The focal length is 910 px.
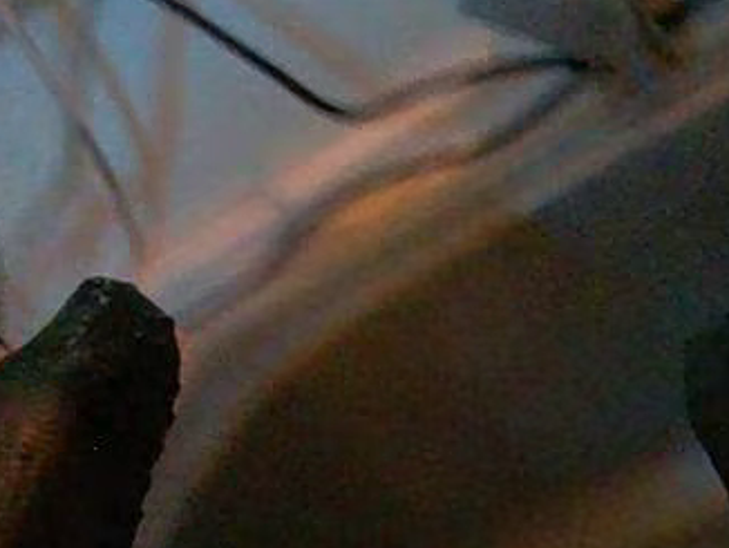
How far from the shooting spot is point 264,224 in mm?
525

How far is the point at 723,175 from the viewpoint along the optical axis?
371mm

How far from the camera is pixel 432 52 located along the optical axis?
466 mm

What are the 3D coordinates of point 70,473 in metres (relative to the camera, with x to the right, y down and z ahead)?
(-0.024, 0.016, 0.073)

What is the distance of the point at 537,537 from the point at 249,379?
0.161 metres

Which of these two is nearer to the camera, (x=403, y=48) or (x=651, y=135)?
(x=651, y=135)

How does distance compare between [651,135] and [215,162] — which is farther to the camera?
[215,162]

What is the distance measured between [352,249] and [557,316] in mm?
119

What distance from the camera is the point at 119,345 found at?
8.9cm

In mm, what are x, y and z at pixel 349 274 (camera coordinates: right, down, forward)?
(-7, 0, 446)

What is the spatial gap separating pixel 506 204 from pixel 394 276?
0.062m

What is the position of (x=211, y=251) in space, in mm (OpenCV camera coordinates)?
(-92, -13, 537)

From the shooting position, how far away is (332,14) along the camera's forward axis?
0.466 meters

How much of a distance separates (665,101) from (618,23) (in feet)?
0.133

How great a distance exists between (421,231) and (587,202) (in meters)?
0.083

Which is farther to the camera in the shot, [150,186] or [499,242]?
[150,186]

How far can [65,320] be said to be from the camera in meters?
0.090

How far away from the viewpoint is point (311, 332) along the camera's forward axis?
1.399 feet

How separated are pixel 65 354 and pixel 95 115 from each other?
45.1 centimetres

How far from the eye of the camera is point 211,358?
0.464 metres

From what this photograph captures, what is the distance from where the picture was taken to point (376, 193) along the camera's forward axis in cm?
49.5
